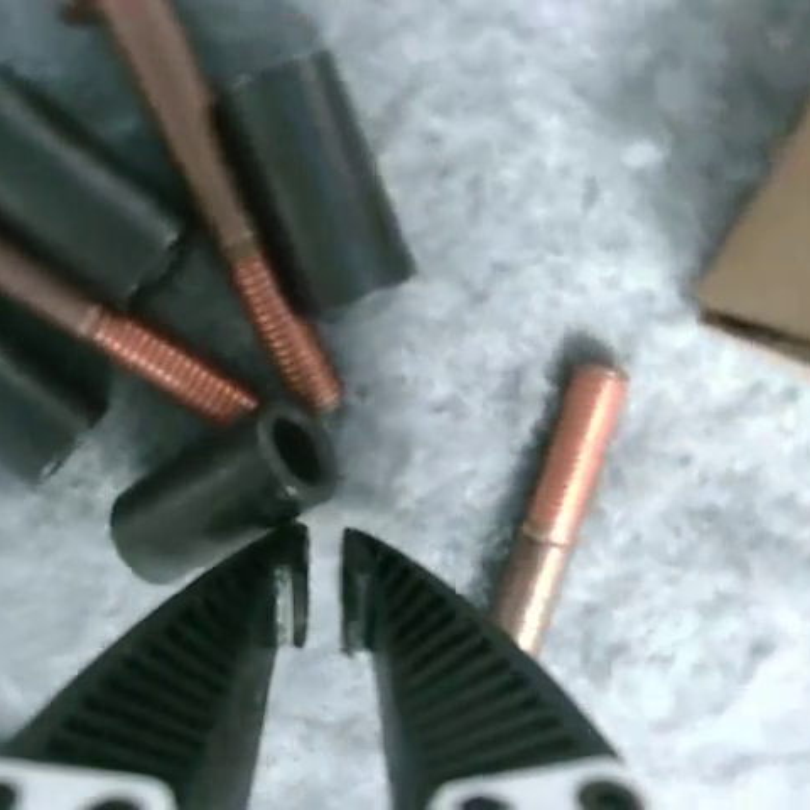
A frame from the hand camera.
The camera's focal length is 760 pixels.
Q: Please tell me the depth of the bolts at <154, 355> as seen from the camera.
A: approximately 11.7 cm
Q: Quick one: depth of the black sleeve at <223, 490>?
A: approximately 11.1 cm
